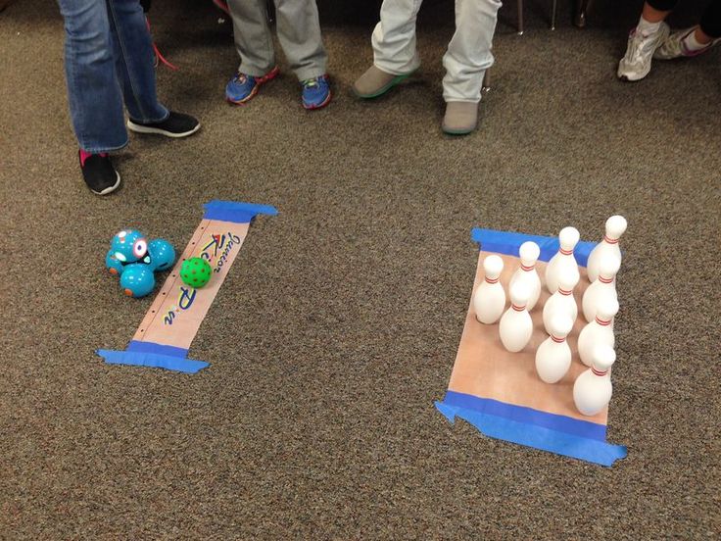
depth from camera for the black sneaker at (x=168, y=125)
Measure in feet.
9.1 ft

Estimate the white bowling pin at (x=516, y=319)'s real width, not how big it looks in the image. Measure in feet.
0.2 ft

With the gripper opened to 0.09 ft, will the blue painter's tape at (x=537, y=436) fit between the fingers? Write 1 for yes and 0 for no.
0

What's the camera's distance to the blue painter's tape at (x=537, y=436) in feet?
6.5 ft

Check whether the blue toy robot at (x=138, y=261) measures more than 1 ft from side to side. Write 1 for yes and 0 for no.
0

How wide is the cardboard pin platform at (x=514, y=374) from the gripper's point of view in feet?
1.1 ft

Can you estimate how far the cardboard pin platform at (x=514, y=374) is from the white bowling pin at (x=516, y=319) in feet?
0.4 ft

